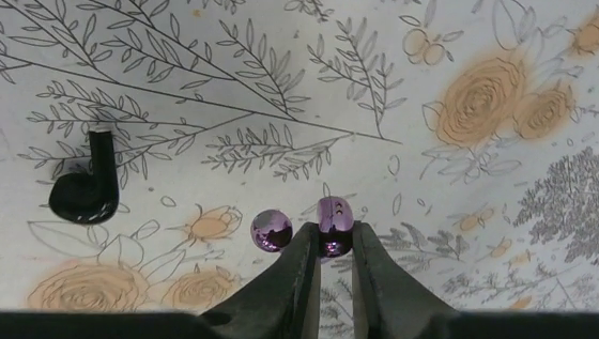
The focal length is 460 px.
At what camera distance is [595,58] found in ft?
0.62

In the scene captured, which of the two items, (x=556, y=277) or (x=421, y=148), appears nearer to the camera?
(x=421, y=148)

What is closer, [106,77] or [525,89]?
[106,77]

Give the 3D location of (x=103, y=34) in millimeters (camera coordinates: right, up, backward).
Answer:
(-50, 35, -124)

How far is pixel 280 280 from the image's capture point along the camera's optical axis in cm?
9.5

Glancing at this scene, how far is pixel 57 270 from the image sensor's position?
0.17 metres

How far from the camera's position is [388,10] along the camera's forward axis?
14.6cm

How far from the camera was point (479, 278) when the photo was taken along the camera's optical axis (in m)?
0.28

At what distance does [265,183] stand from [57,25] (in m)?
0.08

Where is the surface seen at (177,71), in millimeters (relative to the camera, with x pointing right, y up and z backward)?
(-35, 28, -137)

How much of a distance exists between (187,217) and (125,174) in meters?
0.03

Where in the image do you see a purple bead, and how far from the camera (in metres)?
(335, 217), 0.135 metres

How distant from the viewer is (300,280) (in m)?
0.09

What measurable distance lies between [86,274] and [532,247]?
0.25 meters

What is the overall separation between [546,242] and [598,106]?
0.10 meters

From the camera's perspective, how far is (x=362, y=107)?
16.7 centimetres

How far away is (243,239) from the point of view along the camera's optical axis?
189mm

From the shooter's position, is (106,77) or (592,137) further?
(592,137)
